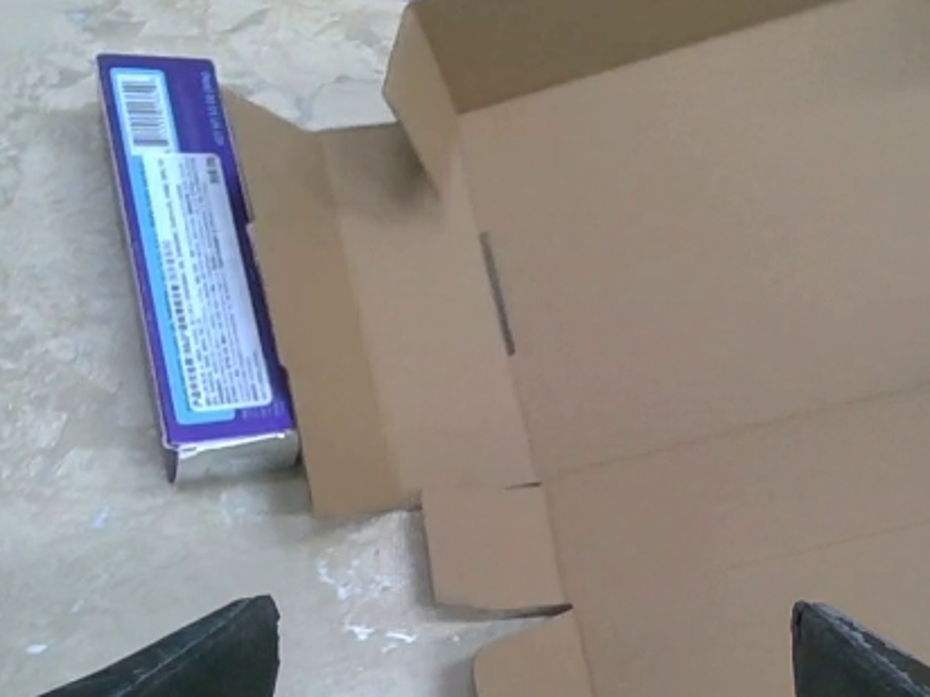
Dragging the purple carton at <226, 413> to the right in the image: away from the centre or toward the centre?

Toward the centre

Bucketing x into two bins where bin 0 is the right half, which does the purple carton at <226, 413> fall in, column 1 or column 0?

Column 1

